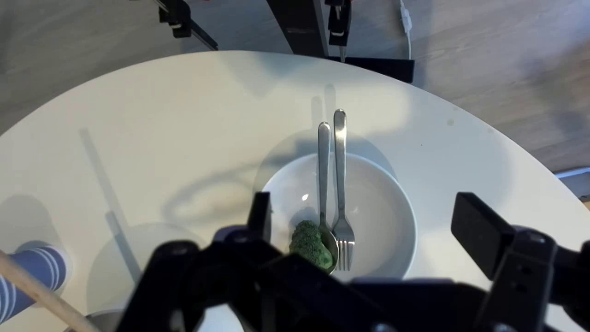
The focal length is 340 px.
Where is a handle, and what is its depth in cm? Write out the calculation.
Location: (339, 114)
Endpoints: (339, 109), (343, 216)
Span in the image = sqrt((343 - 339)^2 + (216 - 109)^2) = 107 px
Physical span ≈ 13.1 cm
Distance = focal length * physical span / span in the image = 340 * 13.1 / 107 = 41.6 cm
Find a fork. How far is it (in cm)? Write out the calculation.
Location: (343, 229)
Endpoints: (334, 112), (346, 270)
Span in the image = sqrt((346 - 334)^2 + (270 - 112)^2) = 158 px
Physical span ≈ 19.4 cm
Distance = focal length * physical span / span in the image = 340 * 19.4 / 158 = 41.7 cm
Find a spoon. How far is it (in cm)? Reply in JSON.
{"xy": [328, 240], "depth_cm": 41.3}
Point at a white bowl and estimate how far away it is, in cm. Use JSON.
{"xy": [380, 212], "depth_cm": 41.1}
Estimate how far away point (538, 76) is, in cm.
115.9
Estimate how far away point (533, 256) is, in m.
0.100
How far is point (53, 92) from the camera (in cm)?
130.4
